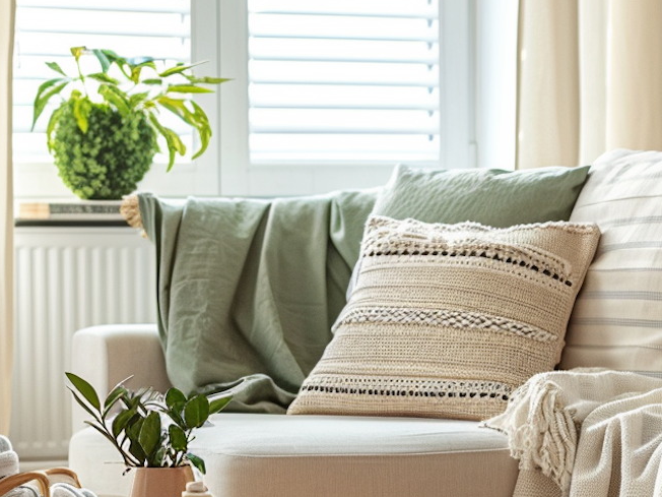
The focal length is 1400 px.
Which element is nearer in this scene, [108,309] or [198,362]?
[198,362]

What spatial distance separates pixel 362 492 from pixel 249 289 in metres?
0.86

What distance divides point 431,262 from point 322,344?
360 millimetres

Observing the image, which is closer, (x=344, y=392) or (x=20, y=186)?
(x=344, y=392)

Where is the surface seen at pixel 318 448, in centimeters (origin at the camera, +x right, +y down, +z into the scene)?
(-2, 30, 210)

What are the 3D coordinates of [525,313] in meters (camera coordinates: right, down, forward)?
(0.35, 0.12, 2.51)

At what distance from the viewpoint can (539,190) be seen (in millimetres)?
2754

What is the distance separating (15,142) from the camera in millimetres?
3474

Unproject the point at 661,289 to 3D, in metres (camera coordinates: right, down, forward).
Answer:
(0.58, 0.07, 2.50)

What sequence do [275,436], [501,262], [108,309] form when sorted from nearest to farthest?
[275,436] < [501,262] < [108,309]

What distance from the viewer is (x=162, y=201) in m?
2.97

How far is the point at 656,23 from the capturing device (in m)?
3.49

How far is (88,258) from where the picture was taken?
3.35 metres

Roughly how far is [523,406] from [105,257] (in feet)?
4.75

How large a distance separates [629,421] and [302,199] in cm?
110

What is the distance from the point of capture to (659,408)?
2151mm

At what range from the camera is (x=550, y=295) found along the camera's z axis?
8.35 ft

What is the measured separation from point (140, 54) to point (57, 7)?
239 mm

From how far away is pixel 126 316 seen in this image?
3.36 m

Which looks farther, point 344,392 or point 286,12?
point 286,12

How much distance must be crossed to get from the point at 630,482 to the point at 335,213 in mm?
1098

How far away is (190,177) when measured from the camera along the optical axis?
3672 millimetres

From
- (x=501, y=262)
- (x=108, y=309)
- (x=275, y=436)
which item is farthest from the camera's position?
(x=108, y=309)
